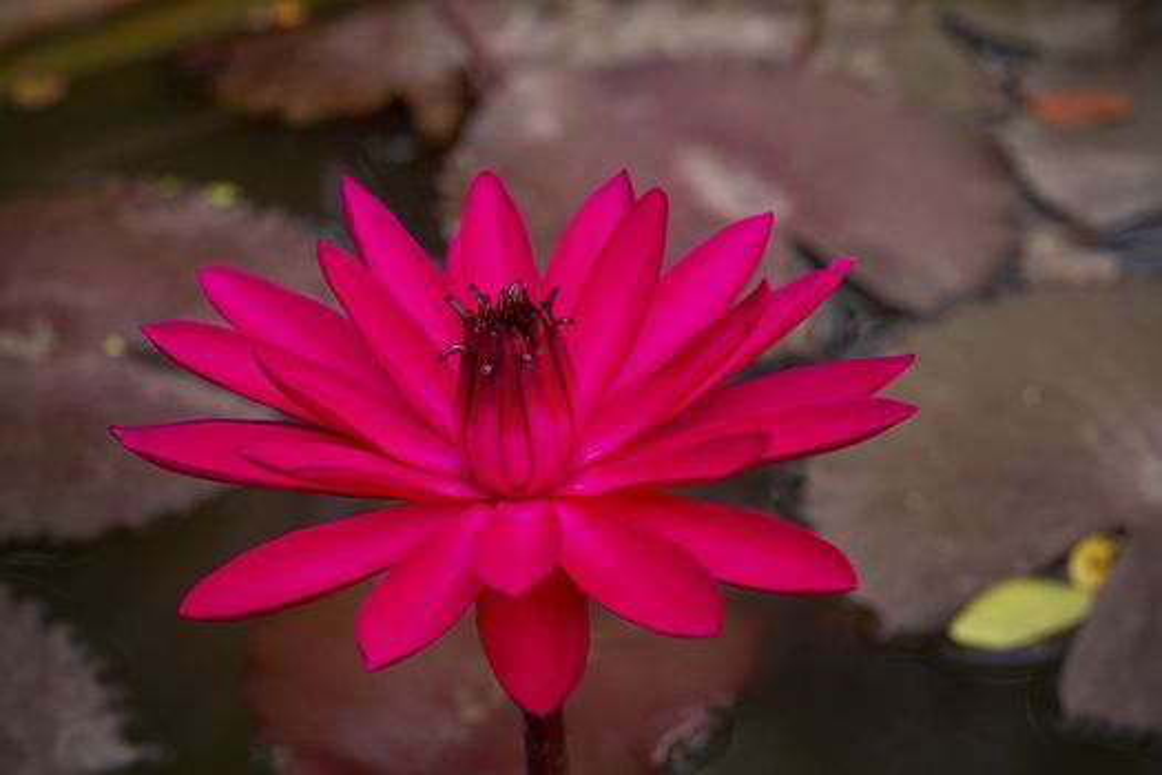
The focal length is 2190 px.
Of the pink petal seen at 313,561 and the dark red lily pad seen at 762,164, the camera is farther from the dark red lily pad.
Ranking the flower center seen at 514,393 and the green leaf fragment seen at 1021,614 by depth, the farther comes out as the green leaf fragment.
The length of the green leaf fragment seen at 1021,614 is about 4.2 cm.
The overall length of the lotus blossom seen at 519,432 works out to 17.1 cm.
